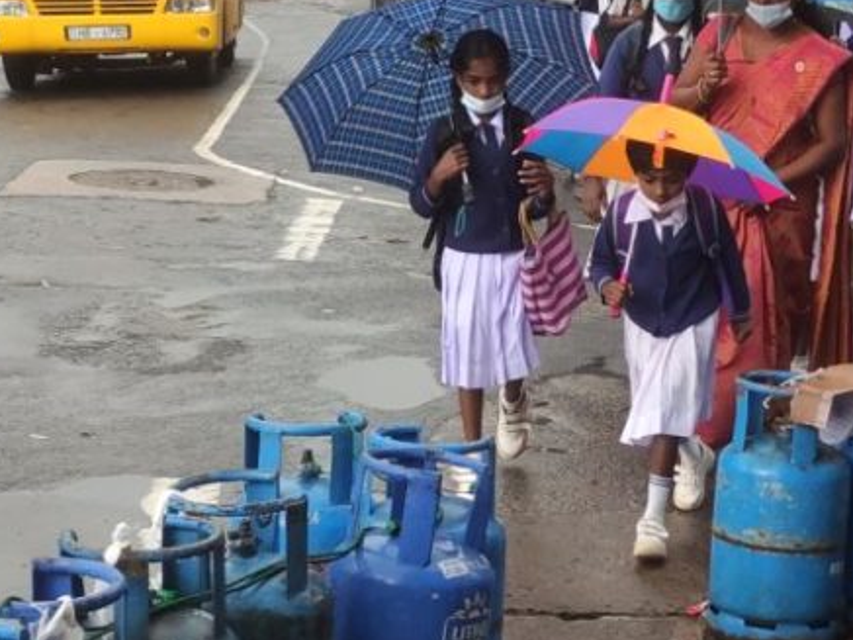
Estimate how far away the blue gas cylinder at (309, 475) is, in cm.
475.4
